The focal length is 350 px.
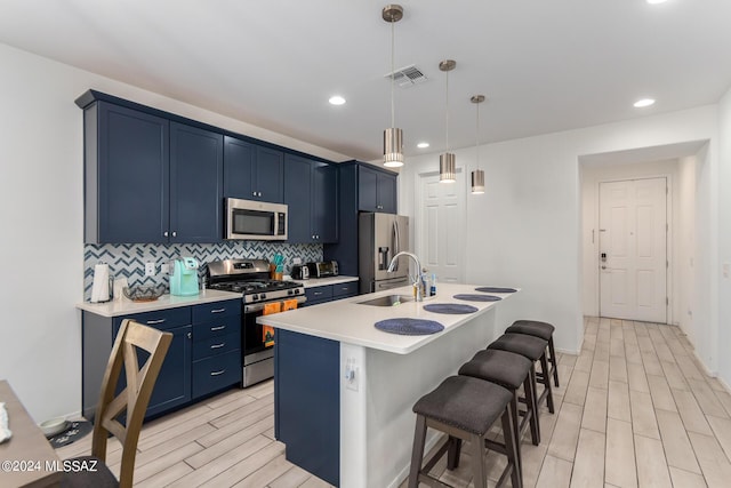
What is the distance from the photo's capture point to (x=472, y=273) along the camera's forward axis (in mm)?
4879

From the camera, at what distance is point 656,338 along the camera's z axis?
4.75m

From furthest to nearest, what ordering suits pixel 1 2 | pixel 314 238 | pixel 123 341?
1. pixel 314 238
2. pixel 1 2
3. pixel 123 341

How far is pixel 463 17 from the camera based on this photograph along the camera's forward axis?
2.09m

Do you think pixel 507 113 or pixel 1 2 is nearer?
pixel 1 2

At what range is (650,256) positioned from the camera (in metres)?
5.62

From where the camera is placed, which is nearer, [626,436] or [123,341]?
[123,341]

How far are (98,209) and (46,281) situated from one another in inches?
25.3

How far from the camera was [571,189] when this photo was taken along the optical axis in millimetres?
4152

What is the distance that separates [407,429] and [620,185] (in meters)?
5.90

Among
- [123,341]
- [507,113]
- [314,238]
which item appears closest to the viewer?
[123,341]

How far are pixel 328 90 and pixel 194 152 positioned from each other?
1339 mm

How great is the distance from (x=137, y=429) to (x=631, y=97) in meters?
4.32

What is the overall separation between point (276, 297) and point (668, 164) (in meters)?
6.21

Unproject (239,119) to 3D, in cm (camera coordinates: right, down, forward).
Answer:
(-138, -137, 382)

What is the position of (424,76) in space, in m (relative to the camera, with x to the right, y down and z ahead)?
(0.47, -1.35, 2.80)

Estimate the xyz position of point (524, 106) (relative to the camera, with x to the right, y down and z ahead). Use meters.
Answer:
(1.58, -1.36, 3.46)

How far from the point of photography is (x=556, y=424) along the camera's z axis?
2578mm

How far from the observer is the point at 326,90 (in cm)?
308

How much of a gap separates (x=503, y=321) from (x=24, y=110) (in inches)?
204

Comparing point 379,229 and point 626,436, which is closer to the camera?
point 626,436

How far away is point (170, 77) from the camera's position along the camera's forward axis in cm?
282

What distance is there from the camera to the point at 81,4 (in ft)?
6.48
